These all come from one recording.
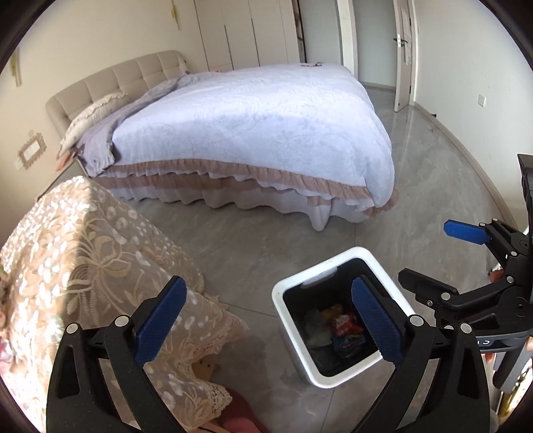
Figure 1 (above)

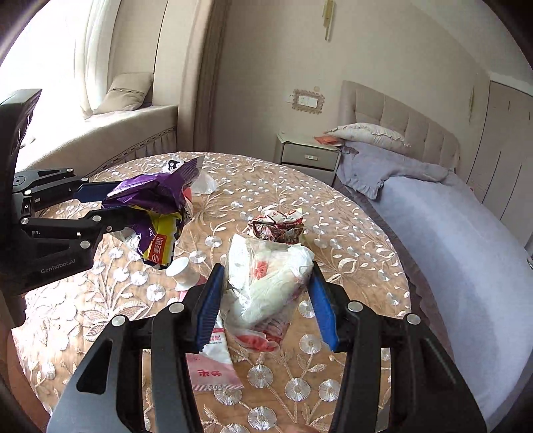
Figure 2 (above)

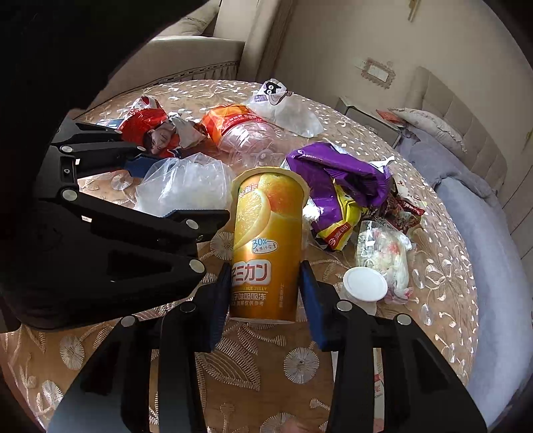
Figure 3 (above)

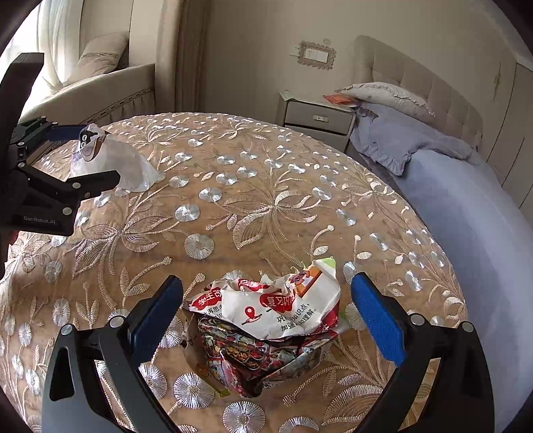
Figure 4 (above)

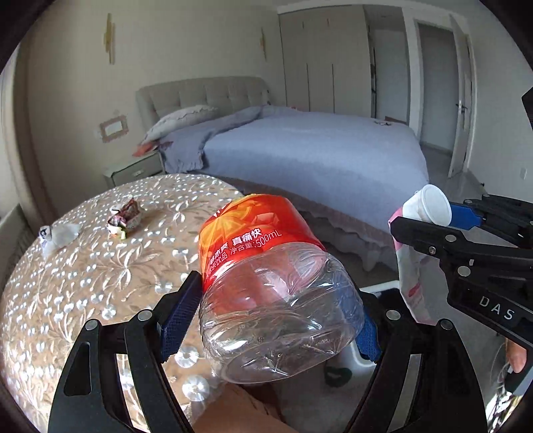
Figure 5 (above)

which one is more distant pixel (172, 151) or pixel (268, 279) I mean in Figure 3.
pixel (172, 151)
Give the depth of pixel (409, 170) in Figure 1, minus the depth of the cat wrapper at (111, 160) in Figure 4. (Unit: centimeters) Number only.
81.3
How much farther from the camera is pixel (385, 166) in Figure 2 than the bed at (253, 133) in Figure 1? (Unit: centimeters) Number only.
43.9
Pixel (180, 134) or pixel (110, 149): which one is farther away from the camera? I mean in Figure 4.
pixel (180, 134)
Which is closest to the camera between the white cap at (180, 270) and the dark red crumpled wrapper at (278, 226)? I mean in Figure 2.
white cap
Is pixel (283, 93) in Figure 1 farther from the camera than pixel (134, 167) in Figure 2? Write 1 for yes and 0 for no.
1
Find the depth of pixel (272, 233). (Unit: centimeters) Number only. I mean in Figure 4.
18.4
